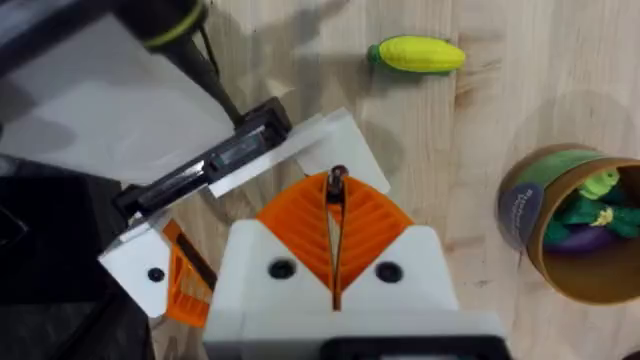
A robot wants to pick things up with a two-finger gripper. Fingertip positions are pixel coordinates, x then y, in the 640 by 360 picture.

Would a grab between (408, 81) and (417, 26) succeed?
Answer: Yes

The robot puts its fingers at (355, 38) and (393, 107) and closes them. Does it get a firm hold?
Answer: No

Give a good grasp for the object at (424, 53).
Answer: [[411, 82], [414, 25]]

